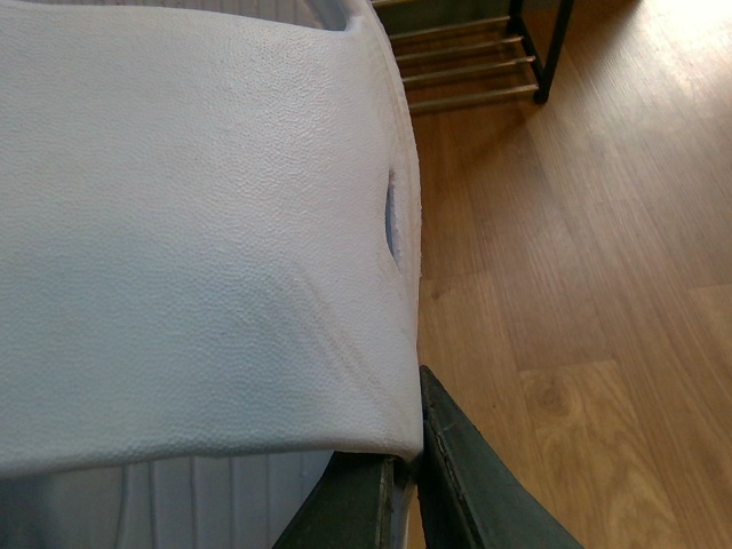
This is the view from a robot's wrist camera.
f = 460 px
- Let me check the distance from the spot at <569, 168> to the spot at <358, 111>.
Options: 1.312m | 0.643m
- 0.643m
- depth from camera for the spot at <243, 182>
Options: 0.065m | 0.094m
- 0.065m
- Quick one: the spot at <358, 111> or the spot at <569, 168>, which is farther out from the camera?
Options: the spot at <569, 168> | the spot at <358, 111>
- the spot at <569, 168>
- How far from the camera would you say the spot at <189, 146> is?
Options: 0.066m | 0.043m
- 0.066m
